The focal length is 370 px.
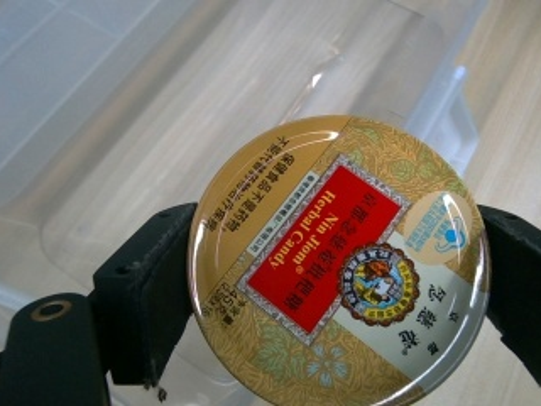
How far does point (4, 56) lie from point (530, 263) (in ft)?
1.235

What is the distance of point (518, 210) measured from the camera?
0.232 metres

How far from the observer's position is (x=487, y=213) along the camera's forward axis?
0.283 ft

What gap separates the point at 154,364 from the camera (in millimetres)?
71

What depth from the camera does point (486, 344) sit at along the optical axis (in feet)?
0.684

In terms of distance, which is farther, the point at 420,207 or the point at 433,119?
the point at 433,119

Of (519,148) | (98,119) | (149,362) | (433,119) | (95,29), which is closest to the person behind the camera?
(149,362)

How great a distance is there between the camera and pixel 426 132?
145 millimetres

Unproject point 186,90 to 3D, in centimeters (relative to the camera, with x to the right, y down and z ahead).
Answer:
(-6.2, -8.5, 28.2)

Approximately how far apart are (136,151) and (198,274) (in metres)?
0.212

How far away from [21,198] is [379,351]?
275mm

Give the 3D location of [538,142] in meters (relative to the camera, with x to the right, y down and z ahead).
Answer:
(0.192, -0.043, 0.246)

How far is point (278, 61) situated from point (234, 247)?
0.237 m

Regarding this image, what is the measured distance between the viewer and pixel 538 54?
0.886 feet

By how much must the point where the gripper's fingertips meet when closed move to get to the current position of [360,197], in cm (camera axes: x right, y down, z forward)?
(0.1, -0.9, -3.3)

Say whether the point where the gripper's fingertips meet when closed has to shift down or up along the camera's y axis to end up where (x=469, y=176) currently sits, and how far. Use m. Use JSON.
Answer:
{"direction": "up", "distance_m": 0.026}

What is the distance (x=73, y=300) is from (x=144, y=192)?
0.199 m

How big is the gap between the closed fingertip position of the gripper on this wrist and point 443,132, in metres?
0.114

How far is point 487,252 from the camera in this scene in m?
0.075

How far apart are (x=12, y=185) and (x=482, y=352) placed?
1.076 feet

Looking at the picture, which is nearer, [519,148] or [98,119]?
[519,148]

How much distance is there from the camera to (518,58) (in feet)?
0.887

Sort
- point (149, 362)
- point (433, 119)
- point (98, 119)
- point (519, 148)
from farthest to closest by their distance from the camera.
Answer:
point (98, 119) > point (519, 148) > point (433, 119) > point (149, 362)

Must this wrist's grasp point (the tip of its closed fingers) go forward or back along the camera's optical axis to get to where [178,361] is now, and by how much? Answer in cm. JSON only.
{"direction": "forward", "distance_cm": 11.0}

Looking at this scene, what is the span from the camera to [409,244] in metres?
0.077

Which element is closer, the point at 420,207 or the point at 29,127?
the point at 420,207

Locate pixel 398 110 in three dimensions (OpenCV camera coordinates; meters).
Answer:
(0.094, -0.068, 0.263)
